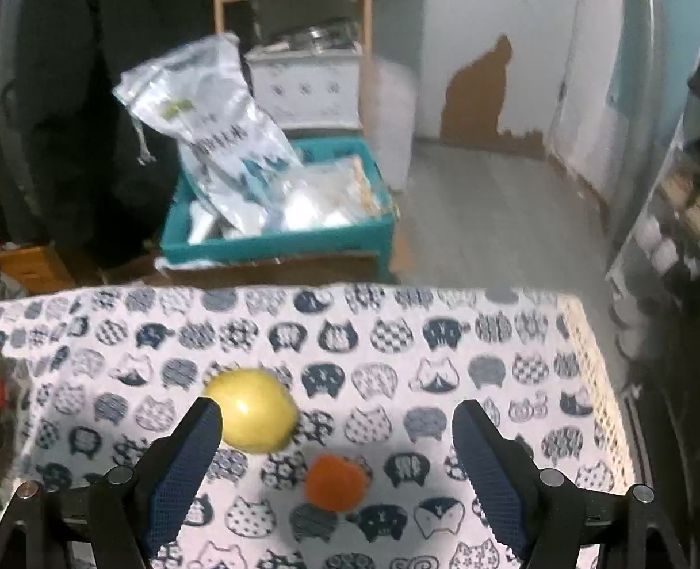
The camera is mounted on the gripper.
(1) How far away from the viewer does the small orange seen at [335, 482] sit?
[A] 22.8 centimetres
[B] 47.9 centimetres
Solution: A
(2) I want to know how far point [144, 55] is from the camera.
[A] 29.6 centimetres
[B] 61.7 centimetres
[C] 89.2 centimetres
[D] 42.7 centimetres
Solution: D
(3) Tell me the distance from the viewpoint to point [612, 245].
[A] 204.7 centimetres
[B] 108.4 centimetres
Solution: B
(4) From where the camera stands, is point [271, 133] or point [435, 346] closer?
[A] point [435, 346]
[B] point [271, 133]
Solution: A
